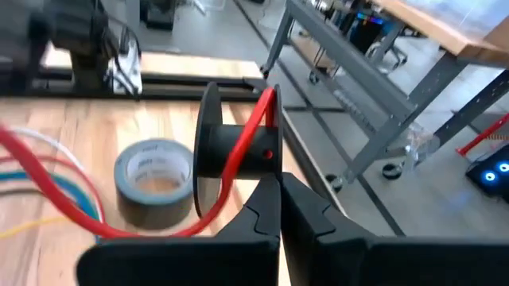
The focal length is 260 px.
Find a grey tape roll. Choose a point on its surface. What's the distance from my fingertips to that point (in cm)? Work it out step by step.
Where the fingertips would meet: at (278, 184), depth ≈ 10.9 cm
Grey tape roll: at (157, 158), depth ≈ 36.9 cm
Forward = object depth − fingertip depth = 36.9 − 10.9 = 26.0 cm
Right of the fingertips ≈ -14.9 cm
Down from the fingertips ≈ 0.7 cm
Distance = √(forward² + right² + down²) = √(26.0² + (-14.9)² + 0.7²) = 30.0 cm
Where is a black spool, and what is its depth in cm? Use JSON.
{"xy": [216, 136], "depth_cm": 12.0}
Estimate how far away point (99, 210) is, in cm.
33.7
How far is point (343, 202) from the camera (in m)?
1.51
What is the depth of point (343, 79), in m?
1.61
